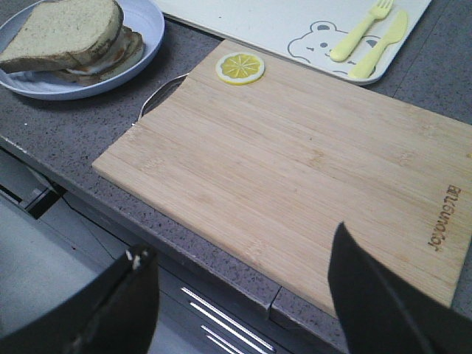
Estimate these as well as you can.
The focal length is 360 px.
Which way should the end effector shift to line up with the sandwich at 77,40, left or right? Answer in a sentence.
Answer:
I'd say left.
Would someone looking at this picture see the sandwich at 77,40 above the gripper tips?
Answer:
Yes.
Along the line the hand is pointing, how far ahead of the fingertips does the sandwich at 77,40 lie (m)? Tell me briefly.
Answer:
0.334 metres or so.
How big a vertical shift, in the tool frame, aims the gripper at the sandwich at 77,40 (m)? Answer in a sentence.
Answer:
Shift 0.062 metres up to line up.
